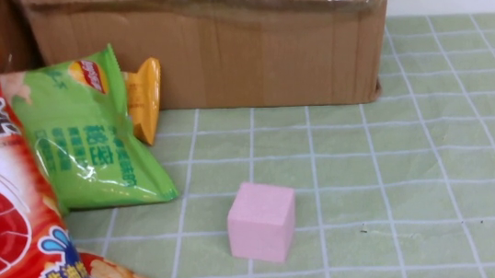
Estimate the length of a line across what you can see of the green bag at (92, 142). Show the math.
Real span ≈ 11.3 cm
Edge pixels: (56, 64), (121, 205)
Span in pixels = sqrt((121 - 56)^2 + (205 - 64)^2) = 155 px
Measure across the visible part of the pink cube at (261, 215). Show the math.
Real span ≈ 4.9 cm
Edge pixels: (256, 258), (266, 185)
Span in pixels = sqrt((266 - 256)^2 + (258 - 185)^2) = 74 px
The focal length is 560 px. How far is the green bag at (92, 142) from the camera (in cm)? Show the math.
Distance = focal length * real span / span in pixels = 560 * 11.3 / 155 = 40.8 cm
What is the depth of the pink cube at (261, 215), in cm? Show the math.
Distance = focal length * real span / span in pixels = 560 * 4.9 / 74 = 37.1 cm
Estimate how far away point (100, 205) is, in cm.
39.8
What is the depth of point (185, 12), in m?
0.436
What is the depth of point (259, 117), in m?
0.498
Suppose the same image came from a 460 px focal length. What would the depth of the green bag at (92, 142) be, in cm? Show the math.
Distance = focal length * real span / span in pixels = 460 * 11.3 / 155 = 33.5 cm
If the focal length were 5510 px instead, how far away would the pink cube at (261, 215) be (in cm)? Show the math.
Distance = focal length * real span / span in pixels = 5510 * 4.9 / 74 = 364.9 cm
